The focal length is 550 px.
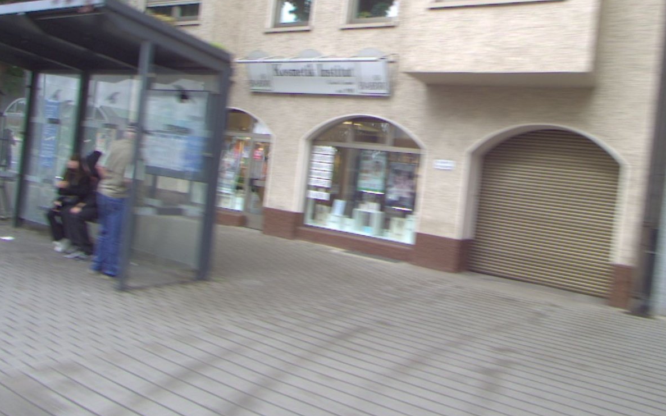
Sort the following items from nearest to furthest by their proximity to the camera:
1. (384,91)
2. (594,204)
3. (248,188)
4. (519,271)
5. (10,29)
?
(10,29) < (594,204) < (519,271) < (384,91) < (248,188)

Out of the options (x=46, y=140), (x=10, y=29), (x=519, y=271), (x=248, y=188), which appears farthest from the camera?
(x=46, y=140)

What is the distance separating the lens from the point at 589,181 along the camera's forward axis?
839cm

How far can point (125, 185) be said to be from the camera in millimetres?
6401

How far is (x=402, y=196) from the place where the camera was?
10.7 meters

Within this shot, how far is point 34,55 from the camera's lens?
7873 millimetres

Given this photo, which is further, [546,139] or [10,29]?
[546,139]

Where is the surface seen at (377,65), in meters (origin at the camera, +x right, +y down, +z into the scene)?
(0.80, -2.47, 9.90)

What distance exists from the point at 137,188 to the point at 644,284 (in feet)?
21.8

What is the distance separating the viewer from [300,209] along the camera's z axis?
1138 cm

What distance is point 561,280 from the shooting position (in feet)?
28.3

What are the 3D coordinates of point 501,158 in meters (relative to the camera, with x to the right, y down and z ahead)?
(2.89, -0.81, 9.25)

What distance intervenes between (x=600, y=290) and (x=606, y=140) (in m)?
2.27

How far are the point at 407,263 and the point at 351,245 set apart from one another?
1.34m

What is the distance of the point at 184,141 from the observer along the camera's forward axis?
704cm

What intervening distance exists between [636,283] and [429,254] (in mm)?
3286

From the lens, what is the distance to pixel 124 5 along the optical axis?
5568mm

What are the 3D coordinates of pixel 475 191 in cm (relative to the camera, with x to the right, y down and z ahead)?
(247, -27, 938)

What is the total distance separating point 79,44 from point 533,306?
6.46 m

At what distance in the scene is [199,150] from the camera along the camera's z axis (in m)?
6.88

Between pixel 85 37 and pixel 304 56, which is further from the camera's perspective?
pixel 304 56

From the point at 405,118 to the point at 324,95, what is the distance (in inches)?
74.2

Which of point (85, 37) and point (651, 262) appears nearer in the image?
point (85, 37)
